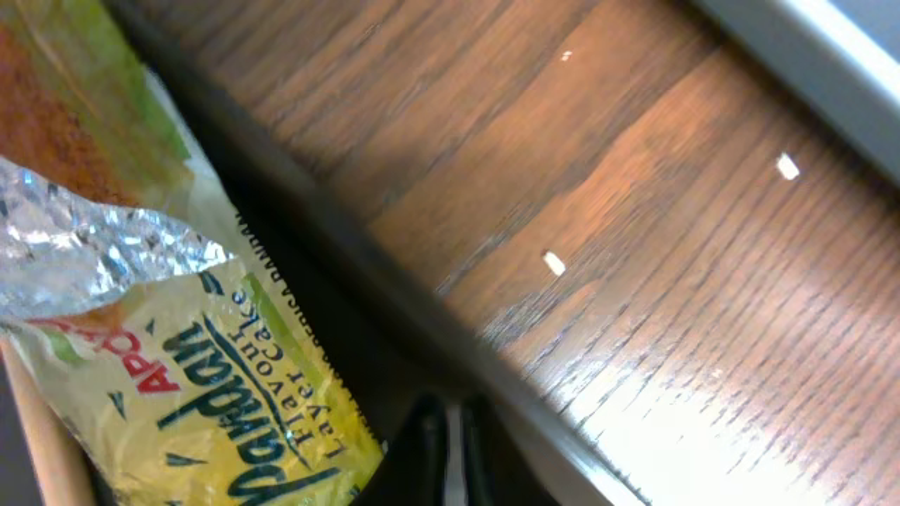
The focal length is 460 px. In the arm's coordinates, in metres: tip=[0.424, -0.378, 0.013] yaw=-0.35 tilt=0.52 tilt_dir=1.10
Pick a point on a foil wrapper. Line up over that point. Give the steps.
Foil wrapper: pixel (82, 246)
Going straight down, the gripper lands at: (445, 398)
Offset right in the picture ≈ -0.058 m
Offset up in the picture ≈ 0.032 m
Picture right, in the arm's axes = (cos(yaw), sin(yaw)) = (cos(-0.35), sin(-0.35)) = (0.939, -0.343)
Picture up, in the arm's axes = (-sin(yaw), cos(yaw)) = (0.343, 0.939)
Move = offset right · picture right + offset up · picture up = -0.058 · (0.939, -0.343) + 0.032 · (0.343, 0.939) = (-0.043, 0.050) m
Target = tip + move = (0.424, -0.378) + (-0.043, 0.050) = (0.381, -0.328) m
Length of the move = √((-0.043)² + 0.050²) = 0.066 m
Lined up already (within 0.02 m)? 0.066 ≥ 0.02, so no
